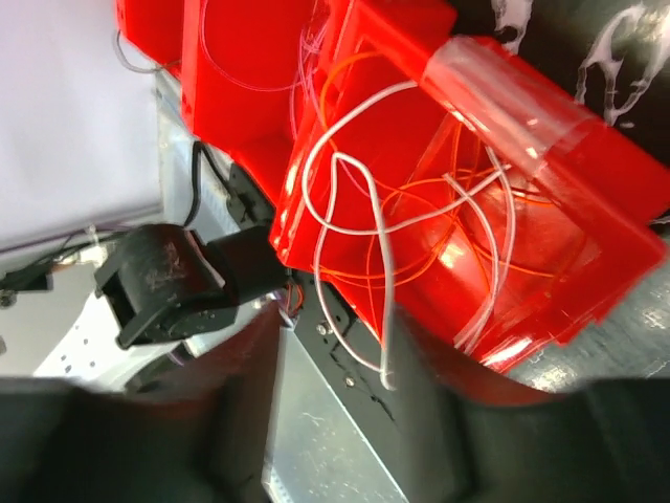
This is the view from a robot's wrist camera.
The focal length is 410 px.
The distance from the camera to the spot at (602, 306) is 4.3 inches.
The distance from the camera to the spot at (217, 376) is 3.2 inches.
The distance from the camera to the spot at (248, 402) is 3.3 inches.
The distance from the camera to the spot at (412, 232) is 9.9 inches.
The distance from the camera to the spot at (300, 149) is 7.4 inches.
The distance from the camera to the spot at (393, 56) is 5.1 inches.
